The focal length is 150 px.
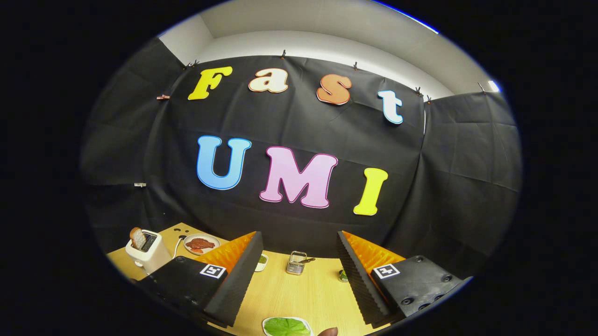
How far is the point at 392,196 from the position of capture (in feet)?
2.519

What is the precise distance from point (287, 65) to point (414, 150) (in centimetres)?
100.5

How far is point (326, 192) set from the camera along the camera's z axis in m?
0.741

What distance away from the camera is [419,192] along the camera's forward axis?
729mm

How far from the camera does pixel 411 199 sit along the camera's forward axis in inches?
29.56

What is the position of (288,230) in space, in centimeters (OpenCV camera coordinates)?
(-7.7, 33.1, 73.6)

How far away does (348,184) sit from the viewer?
749 mm

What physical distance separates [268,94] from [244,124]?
0.784 feet

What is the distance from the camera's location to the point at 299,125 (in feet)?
2.407

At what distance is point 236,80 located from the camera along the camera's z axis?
695mm

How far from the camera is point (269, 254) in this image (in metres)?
0.669

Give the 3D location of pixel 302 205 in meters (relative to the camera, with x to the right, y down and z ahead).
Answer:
(-0.005, 0.175, 0.737)

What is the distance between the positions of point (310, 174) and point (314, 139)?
0.653 ft

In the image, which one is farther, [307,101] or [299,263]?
[307,101]

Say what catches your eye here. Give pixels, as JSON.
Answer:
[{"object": "wooden table", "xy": [303, 294]}, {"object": "small wire basket", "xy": [296, 262]}, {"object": "small white plate", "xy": [268, 322]}, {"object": "white toaster", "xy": [148, 252]}]

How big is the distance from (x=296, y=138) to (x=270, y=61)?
0.677m

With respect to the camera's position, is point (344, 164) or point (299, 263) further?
point (344, 164)
